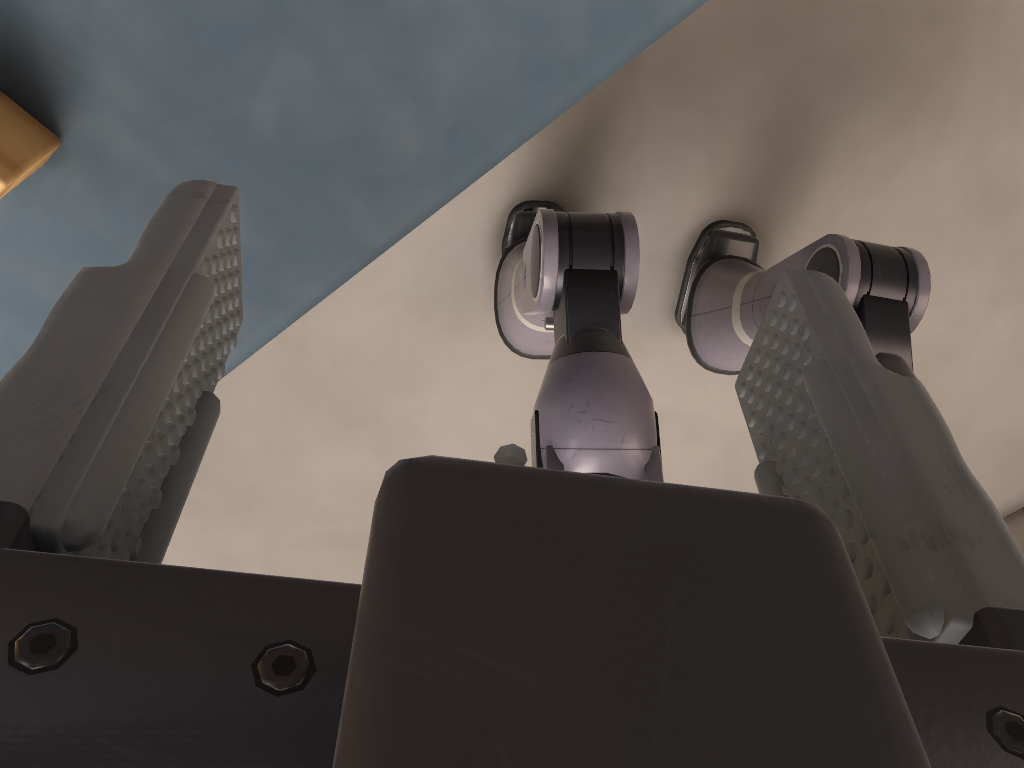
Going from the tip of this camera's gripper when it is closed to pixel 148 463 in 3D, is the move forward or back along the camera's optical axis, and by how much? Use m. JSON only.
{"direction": "back", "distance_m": 0.046}

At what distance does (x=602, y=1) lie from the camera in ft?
1.421

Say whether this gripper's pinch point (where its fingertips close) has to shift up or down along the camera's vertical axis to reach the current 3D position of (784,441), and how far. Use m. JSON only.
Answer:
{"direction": "down", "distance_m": 0.026}

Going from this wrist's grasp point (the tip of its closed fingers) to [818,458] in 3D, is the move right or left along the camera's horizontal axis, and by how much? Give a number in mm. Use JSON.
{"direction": "right", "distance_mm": 47}

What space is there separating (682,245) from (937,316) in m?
0.474

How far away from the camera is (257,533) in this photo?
5.188 ft

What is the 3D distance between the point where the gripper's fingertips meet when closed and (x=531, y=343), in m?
1.040

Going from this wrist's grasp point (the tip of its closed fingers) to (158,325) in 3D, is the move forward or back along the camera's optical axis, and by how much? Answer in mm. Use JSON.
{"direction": "back", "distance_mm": 46}

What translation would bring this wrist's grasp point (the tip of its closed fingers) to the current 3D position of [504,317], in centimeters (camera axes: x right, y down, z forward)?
(-1.0, -7.6, 104.7)

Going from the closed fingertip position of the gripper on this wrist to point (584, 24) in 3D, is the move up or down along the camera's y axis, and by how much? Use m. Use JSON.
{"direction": "up", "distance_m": 0.166}

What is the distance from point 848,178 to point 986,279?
0.325m

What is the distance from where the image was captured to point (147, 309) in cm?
11.4

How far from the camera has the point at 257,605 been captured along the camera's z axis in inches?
2.78

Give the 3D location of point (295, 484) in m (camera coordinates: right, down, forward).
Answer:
(-0.383, 0.178, 1.531)

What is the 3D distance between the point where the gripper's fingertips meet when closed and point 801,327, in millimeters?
51

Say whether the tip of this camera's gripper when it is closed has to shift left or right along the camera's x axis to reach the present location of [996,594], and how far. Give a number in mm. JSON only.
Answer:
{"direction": "right", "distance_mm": 56}

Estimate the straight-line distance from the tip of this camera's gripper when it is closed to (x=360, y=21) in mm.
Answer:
325

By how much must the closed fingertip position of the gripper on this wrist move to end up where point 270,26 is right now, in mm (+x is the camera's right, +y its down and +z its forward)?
(-118, -160, 269)

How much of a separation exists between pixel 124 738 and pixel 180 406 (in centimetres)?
6.8

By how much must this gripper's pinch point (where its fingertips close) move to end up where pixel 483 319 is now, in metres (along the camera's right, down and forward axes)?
(-0.045, -0.087, 1.235)
